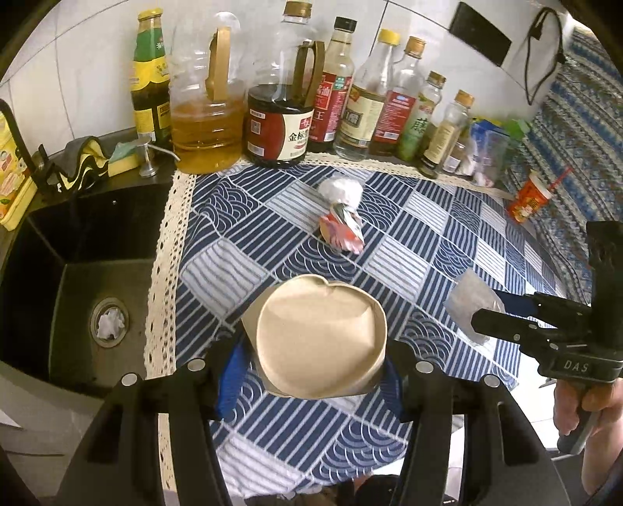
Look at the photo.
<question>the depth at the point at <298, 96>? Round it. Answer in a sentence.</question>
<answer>The depth of the point at <298, 96> is 27 cm.</answer>
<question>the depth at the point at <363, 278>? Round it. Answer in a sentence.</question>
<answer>The depth of the point at <363, 278> is 27 cm.</answer>
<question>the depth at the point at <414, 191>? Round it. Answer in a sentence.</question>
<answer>The depth of the point at <414, 191> is 39 cm.</answer>
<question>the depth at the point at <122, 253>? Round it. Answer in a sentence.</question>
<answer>The depth of the point at <122, 253> is 39 cm.</answer>
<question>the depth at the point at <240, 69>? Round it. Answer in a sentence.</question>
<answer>The depth of the point at <240, 69> is 25 cm.</answer>
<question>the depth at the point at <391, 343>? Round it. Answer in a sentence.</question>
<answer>The depth of the point at <391, 343> is 9 cm.</answer>
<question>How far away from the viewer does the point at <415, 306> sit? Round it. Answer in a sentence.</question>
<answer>Measured from the camera, the point at <415, 306> is 27 cm away.</answer>
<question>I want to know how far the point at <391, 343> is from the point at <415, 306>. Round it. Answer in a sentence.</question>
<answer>The actual distance between the point at <391, 343> and the point at <415, 306> is close to 20 cm.</answer>
